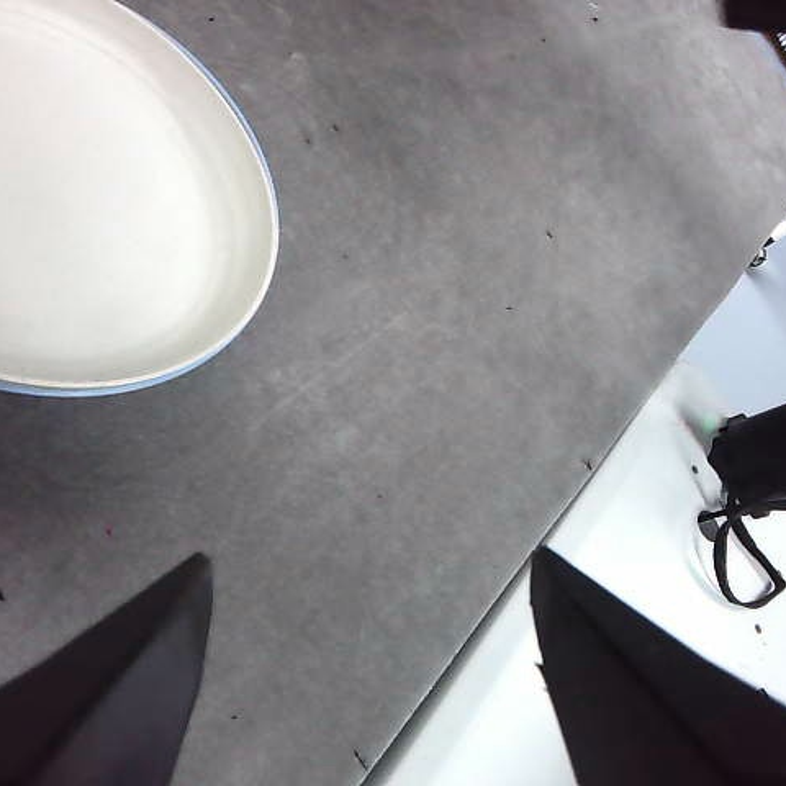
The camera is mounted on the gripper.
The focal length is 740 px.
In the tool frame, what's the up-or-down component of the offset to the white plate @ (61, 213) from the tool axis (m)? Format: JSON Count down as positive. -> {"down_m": -0.032}
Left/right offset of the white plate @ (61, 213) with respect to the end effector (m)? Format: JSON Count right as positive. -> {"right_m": -0.131}
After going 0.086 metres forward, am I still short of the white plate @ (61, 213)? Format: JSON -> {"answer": true}
